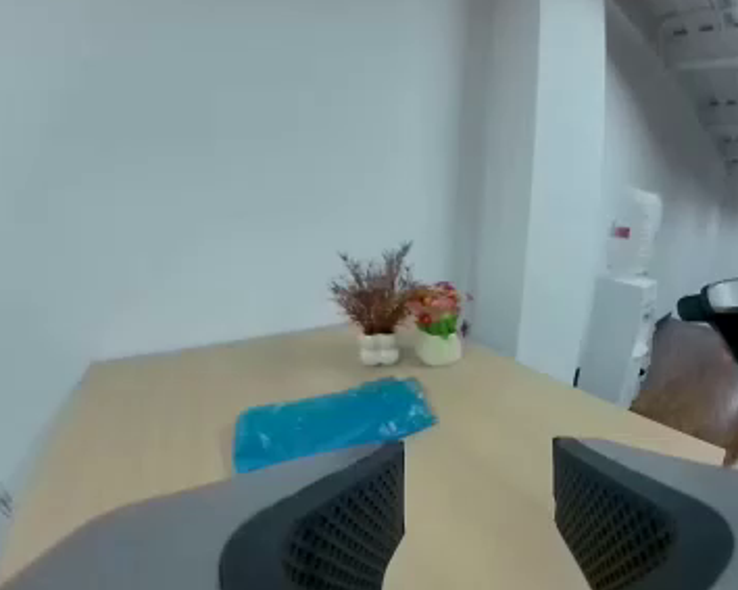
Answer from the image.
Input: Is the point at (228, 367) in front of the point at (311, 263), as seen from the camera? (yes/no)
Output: Yes
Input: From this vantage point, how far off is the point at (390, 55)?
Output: Roughly 92.1 cm from the viewpoint.
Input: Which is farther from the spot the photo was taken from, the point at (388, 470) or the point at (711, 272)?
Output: It's the point at (711, 272).
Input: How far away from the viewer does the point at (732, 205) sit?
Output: The camera is 230.0 cm from the point at (732, 205).
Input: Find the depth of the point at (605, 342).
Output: 131.1 cm or so.
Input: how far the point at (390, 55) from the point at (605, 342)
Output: It's about 163.9 cm.
